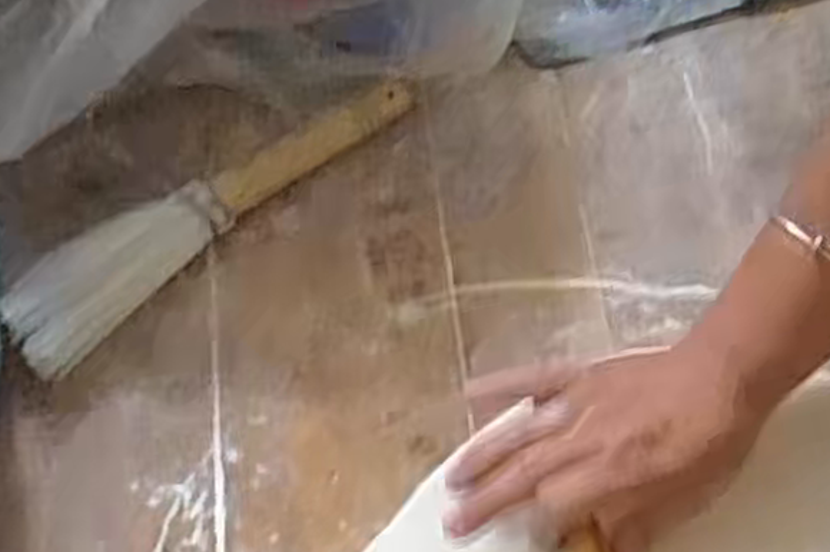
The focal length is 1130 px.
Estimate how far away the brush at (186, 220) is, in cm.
62.8
